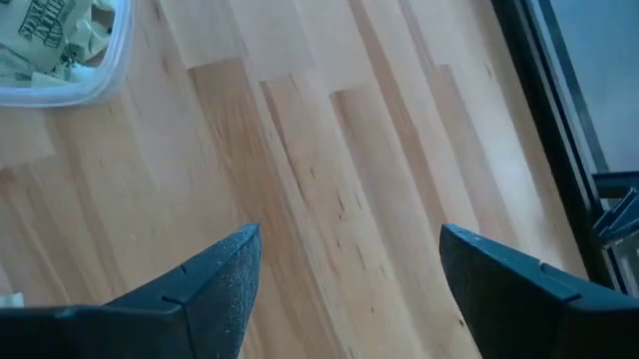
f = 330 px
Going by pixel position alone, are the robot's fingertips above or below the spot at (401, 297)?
above
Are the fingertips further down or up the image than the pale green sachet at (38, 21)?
down
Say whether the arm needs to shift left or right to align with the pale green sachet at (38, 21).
left
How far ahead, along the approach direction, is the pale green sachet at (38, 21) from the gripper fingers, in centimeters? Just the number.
9.6
